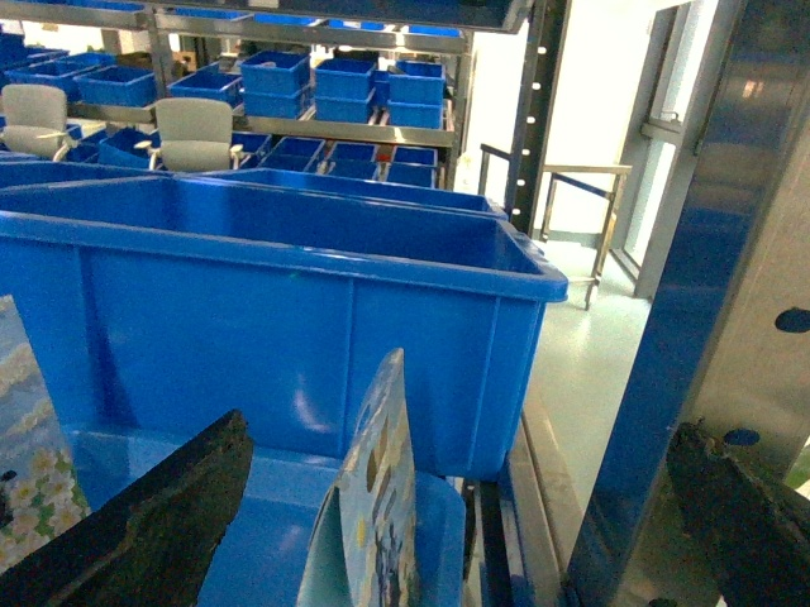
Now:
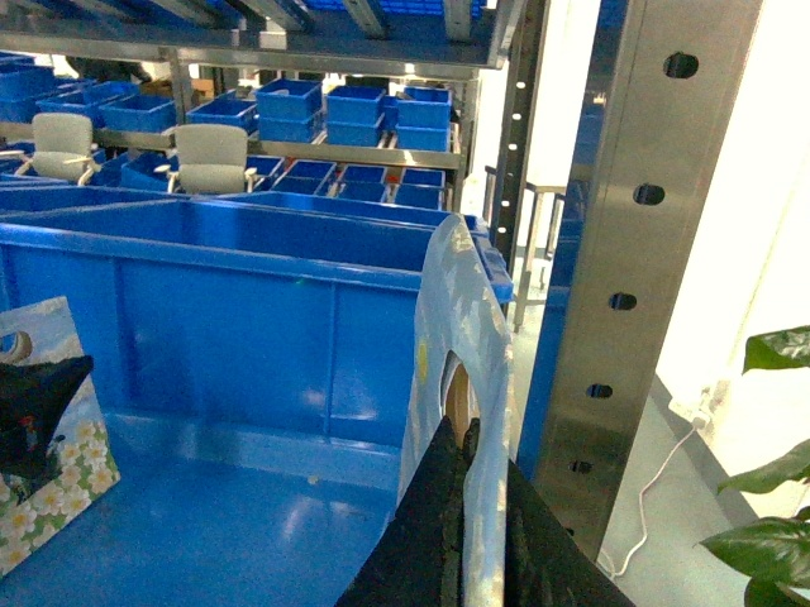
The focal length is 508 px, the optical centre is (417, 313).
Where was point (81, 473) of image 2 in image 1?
[40, 516]
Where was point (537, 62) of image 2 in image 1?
[562, 24]
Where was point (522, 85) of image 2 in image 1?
[543, 50]
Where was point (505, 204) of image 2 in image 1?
[520, 183]
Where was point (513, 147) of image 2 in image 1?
[531, 120]
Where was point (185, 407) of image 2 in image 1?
[169, 424]
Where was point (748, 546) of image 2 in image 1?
hidden
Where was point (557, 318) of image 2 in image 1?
[683, 336]
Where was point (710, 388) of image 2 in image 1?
hidden
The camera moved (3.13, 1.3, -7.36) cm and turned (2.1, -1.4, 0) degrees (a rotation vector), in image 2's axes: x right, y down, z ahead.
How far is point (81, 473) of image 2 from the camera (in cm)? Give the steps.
In image 1: (40, 516)
Lens distortion: small
With the camera's turn undone = (40, 516) rotated by (-2.1, 1.4, 0) degrees = (53, 534)
Disparity in y = 534 - 473 = 61 px
Pixels from centre = 534 - 313 = 221 px
Depth = (focal length · move down - pixels from centre · move ahead) / disparity = (508 · 1.3 - 221 · (-7.36)) / 61 = (660.4 - (-1626.56)) / 61 = 2286.96 / 61 = 37.5 cm
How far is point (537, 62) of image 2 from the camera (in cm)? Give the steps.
In image 1: (562, 24)
Lens distortion: small
With the camera's turn undone = (562, 24) rotated by (-2.1, 1.4, 0) degrees = (572, 46)
Disparity in x = 572 - 537 = 35 px
Pixels from centre = 572 - 417 = 155 px
Depth = (focal length · move right - pixels from centre · move ahead) / disparity = (508 · 3.13 - 155 · (-7.36)) / 35 = (1590.04 - (-1140.8)) / 35 = 2730.84 / 35 = 78.0 cm
